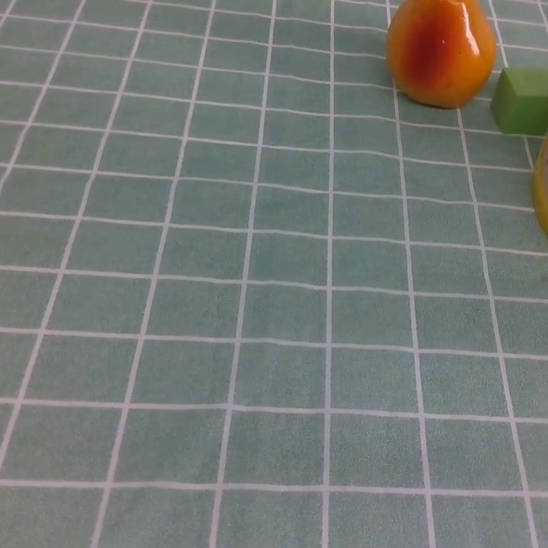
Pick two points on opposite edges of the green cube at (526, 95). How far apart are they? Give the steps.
Real size ≈ 4.9 cm
Opposite edges: (524, 134), (528, 67)
Size in pixels = sqrt((528 - 524)^2 + (134 - 67)^2) = 67 px
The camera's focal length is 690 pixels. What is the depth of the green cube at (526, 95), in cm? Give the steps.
Distance from the camera = focal length * real size / size in pixels = 690 * 4.9 / 67 = 50.5 cm
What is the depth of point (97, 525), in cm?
29.6
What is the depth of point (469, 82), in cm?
49.3
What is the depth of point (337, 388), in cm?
35.4
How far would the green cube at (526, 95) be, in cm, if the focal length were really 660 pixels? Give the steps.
Distance from the camera = focal length * real size / size in pixels = 660 * 4.9 / 67 = 48.3 cm
